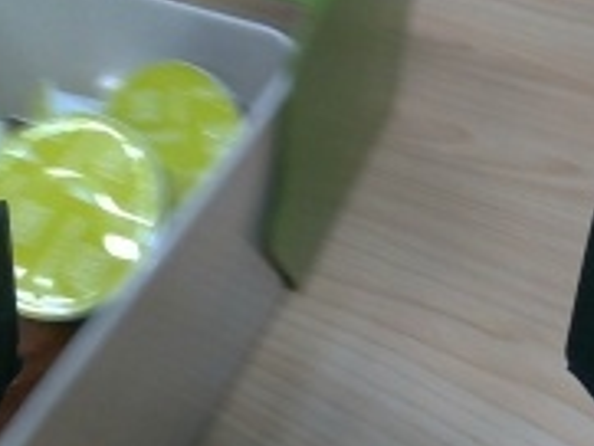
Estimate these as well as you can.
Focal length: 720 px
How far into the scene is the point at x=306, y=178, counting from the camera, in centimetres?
22.2
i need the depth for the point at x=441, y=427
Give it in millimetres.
245
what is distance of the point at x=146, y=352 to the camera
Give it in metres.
0.162
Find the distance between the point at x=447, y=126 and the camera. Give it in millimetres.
337
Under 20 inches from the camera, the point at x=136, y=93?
yes
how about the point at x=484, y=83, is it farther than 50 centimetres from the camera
no
